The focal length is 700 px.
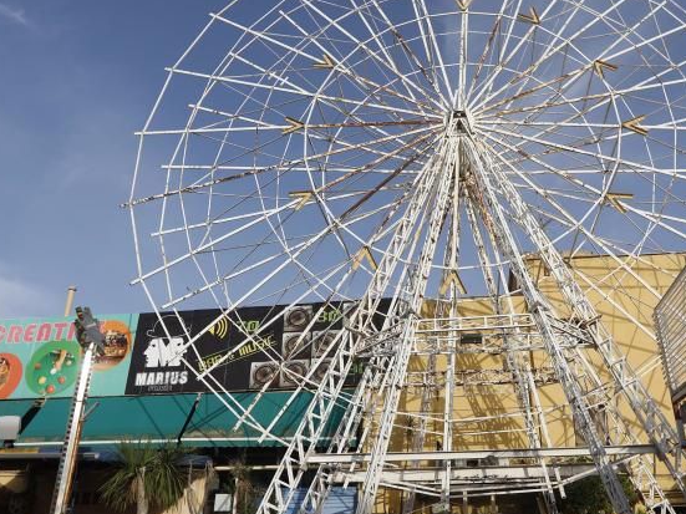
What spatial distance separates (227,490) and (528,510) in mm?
9718

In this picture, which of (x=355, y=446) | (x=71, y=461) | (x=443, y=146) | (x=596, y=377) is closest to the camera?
(x=71, y=461)

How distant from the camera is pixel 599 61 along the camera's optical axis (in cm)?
1638

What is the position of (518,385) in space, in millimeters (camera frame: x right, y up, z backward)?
(4819, -3507, -18767)

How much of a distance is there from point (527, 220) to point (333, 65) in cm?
630

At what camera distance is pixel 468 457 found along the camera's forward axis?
14.2 meters

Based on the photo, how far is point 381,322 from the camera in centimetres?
2516

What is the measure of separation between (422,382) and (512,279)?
6187mm

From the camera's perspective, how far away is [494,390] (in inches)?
891

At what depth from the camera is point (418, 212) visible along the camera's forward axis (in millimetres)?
17355

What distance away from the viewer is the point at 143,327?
2836cm

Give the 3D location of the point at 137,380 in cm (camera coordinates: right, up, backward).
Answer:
(-766, -465, -2730)

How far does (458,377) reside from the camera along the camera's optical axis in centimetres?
2137

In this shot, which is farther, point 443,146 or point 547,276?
point 547,276

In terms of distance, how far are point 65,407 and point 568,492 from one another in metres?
18.1

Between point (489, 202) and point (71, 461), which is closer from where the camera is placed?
point (71, 461)

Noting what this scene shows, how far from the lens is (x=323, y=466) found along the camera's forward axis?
51.2 feet

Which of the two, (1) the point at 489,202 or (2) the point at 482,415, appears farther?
(2) the point at 482,415

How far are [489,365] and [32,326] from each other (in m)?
18.8

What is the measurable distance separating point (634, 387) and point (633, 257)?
3.28 meters

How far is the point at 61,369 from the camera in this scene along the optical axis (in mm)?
28567

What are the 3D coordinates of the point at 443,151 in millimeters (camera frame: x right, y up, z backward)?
(2600, 2698, -17653)

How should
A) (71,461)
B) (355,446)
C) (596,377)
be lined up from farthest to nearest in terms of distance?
1. (355,446)
2. (596,377)
3. (71,461)
